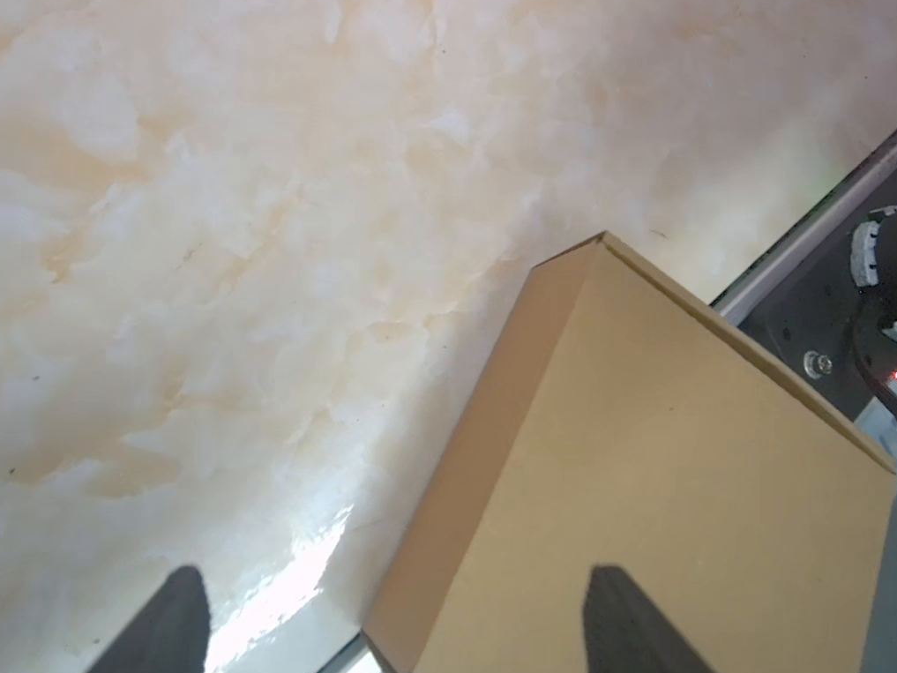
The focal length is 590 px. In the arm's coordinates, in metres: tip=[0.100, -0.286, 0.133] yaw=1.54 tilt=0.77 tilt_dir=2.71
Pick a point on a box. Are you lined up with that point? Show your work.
Box: pixel (642, 448)
Spot straight below the gripper: (271, 492)
Gap right in the image ≈ 0.116 m
Gap up in the image ≈ 0.015 m
Image right, in the arm's axes = (cos(yaw), sin(yaw)) = (cos(1.54), sin(1.54)) = (0.031, 1.000)
Image up, in the arm's axes = (-sin(yaw), cos(yaw)) = (-1.000, 0.031)
Move = gap right × image right + gap up × image up = 0.116 × (0.031, 1.000) + 0.015 × (-1.000, 0.031) = (-0.011, 0.116) m
Goal = tip + move = (0.100, -0.286) + (-0.011, 0.116) = (0.089, -0.170) m
Length of the move = √((-0.011)² + 0.116²) = 0.117 m
Lined up (within 0.02 m)? 0.117 ≥ 0.02, so no
